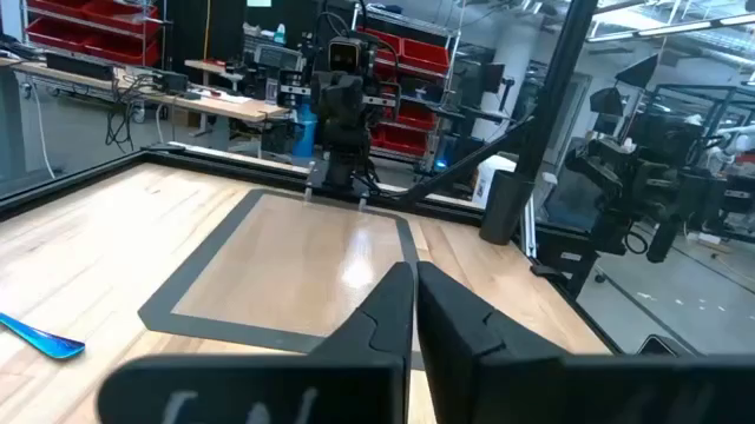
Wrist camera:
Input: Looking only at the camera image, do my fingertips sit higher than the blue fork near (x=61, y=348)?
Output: Yes.
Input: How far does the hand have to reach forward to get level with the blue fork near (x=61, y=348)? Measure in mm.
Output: The blue fork near (x=61, y=348) is 138 millimeters ahead.
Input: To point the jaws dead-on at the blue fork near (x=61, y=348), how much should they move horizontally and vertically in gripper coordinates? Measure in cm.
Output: It's 25.3 centimeters left and 13.7 centimeters down in the gripper's frame.
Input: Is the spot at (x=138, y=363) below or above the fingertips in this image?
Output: In the image, the spot at (x=138, y=363) is below the fingertips.
